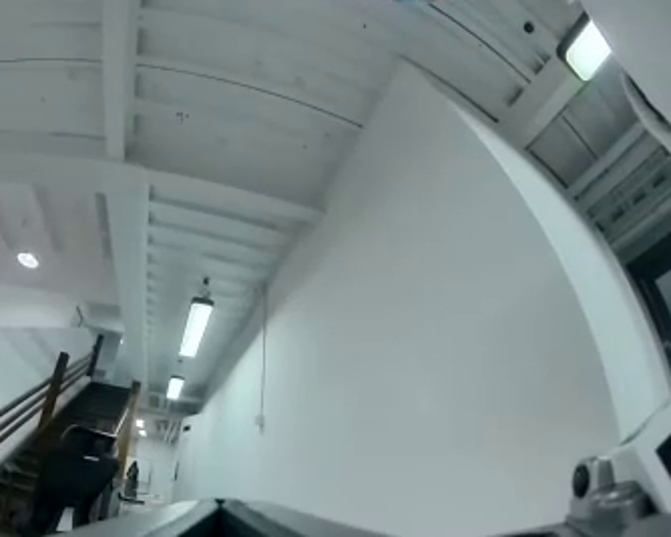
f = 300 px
> If I drew a straight line from the surface at 205,71 to the surface at 300,393, how long would it be?
Just about 1.64 m.
> If I drew a straight line from the surface at 420,531 to the surface at 384,212, how long would it be?
Just about 1.09 m.
> If I drew a straight line from the surface at 274,99 to the surface at 211,77, how long would it be?
Just about 0.34 m.
> Camera-wise, the surface at 384,212 or the surface at 274,99, which is closer?
That would be the surface at 384,212.
> Give me the range from the camera to the surface at 420,531.
Its depth is about 0.55 m.
> In this picture, how far from the camera is the surface at 211,77?
It's 1.45 m away.
> How far is the surface at 260,328 from me, looking through this camera?
Depth: 1.86 m.
> distance camera the surface at 205,71
Maybe 1.42 m.
